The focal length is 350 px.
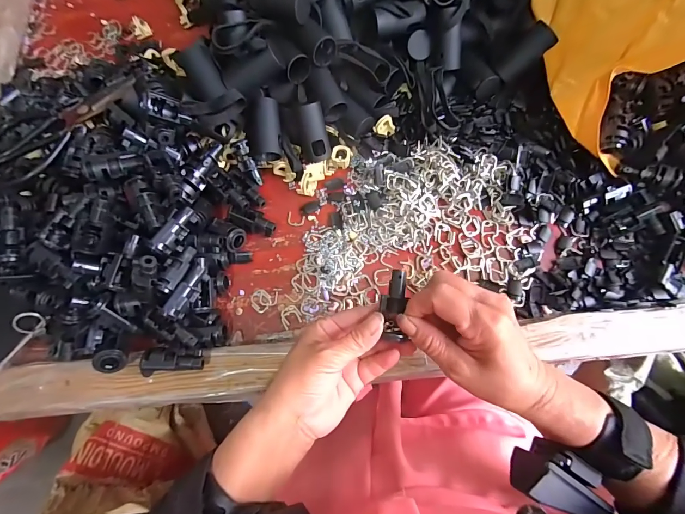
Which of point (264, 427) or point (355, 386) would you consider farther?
point (355, 386)

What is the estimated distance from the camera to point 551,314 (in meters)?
0.360

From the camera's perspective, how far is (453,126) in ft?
1.315

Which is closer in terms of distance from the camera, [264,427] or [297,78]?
[264,427]

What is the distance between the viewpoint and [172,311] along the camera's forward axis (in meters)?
0.317

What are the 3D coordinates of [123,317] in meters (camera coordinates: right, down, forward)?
(-0.211, 0.058, 0.335)

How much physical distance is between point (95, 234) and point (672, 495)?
1.586 feet

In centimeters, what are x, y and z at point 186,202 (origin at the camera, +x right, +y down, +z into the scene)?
(-15.7, -5.5, 35.0)

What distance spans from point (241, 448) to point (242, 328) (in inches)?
5.64

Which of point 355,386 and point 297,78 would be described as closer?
point 355,386

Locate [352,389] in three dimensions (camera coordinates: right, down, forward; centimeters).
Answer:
(0.8, 10.5, 27.7)

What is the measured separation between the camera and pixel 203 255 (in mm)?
353

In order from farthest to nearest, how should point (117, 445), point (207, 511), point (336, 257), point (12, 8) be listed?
point (117, 445) → point (12, 8) → point (336, 257) → point (207, 511)

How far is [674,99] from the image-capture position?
378 millimetres

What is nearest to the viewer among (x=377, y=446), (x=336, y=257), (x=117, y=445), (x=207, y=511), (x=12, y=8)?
(x=207, y=511)

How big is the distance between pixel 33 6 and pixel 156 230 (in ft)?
1.480

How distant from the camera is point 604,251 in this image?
0.376 meters

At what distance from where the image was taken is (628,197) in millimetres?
375

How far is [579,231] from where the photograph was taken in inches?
15.20

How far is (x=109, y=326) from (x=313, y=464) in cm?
24.3

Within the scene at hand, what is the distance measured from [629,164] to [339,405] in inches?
15.76

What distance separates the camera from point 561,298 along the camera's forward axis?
1.180 ft

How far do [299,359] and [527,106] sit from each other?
1.295 ft
